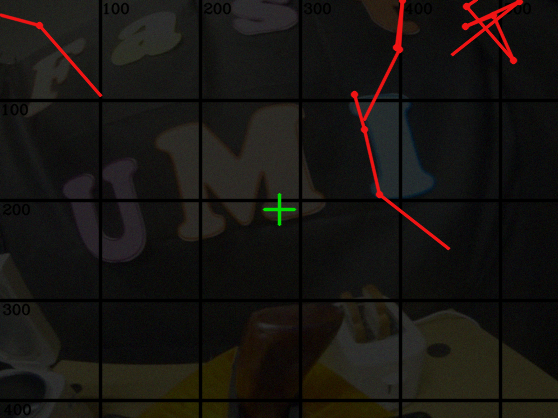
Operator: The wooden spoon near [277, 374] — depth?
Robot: 73 mm.
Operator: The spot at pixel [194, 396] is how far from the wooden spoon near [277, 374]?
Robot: 41 mm.
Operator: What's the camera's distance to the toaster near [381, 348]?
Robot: 330 mm.
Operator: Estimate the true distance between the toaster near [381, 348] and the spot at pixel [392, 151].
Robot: 531 mm.
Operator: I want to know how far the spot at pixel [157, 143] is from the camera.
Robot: 656 mm.
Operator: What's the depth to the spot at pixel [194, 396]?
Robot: 80 mm.
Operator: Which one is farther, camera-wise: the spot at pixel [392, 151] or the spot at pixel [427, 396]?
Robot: The spot at pixel [392, 151].
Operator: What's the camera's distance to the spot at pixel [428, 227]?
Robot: 636 mm.
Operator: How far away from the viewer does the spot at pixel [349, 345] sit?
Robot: 361 mm.
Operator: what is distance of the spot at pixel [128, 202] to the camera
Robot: 656 mm.
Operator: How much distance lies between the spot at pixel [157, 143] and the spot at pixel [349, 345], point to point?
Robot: 670 mm.
